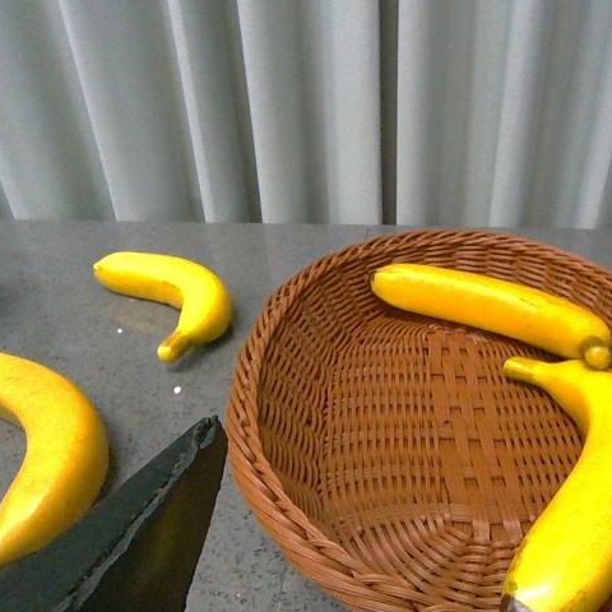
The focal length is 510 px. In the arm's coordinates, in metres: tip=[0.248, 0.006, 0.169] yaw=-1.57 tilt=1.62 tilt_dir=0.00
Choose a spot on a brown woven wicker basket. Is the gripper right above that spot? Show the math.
Brown woven wicker basket: pixel (397, 466)
Where the gripper would land: below the image
Gap right in the image ≈ 0.002 m
Gap up in the image ≈ 0.134 m
Image right, in the arm's axes = (cos(yaw), sin(yaw)) = (cos(-1.57), sin(-1.57)) = (0.001, -1.000)
Image up, in the arm's axes = (-sin(yaw), cos(yaw)) = (1.000, 0.001)
Move = gap right · image right + gap up · image up = 0.002 · (0.001, -1.000) + 0.134 · (1.000, 0.001) = (0.134, -0.002) m
Goal = tip + move = (0.248, 0.006) + (0.134, -0.002) = (0.382, 0.004) m
Length of the move = √(0.134² + (-0.002)²) = 0.134 m
Lined up (within 0.02 m)? 0.134 ≥ 0.02, so no
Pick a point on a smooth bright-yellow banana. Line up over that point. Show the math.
Smooth bright-yellow banana: pixel (517, 311)
Where the gripper would land: below the image
Gap right in the image ≈ 0.093 m
Gap up in the image ≈ 0.246 m
Image right, in the arm's axes = (cos(yaw), sin(yaw)) = (cos(-1.57), sin(-1.57)) = (0.001, -1.000)
Image up, in the arm's axes = (-sin(yaw), cos(yaw)) = (1.000, 0.001)
Move = gap right · image right + gap up · image up = 0.093 · (0.001, -1.000) + 0.246 · (1.000, 0.001) = (0.246, -0.093) m
Goal = tip + move = (0.248, 0.006) + (0.246, -0.093) = (0.494, -0.087) m
Length of the move = √(0.246² + (-0.093)²) = 0.263 m
Already lined up (within 0.02 m)? 0.263 ≥ 0.02, so no
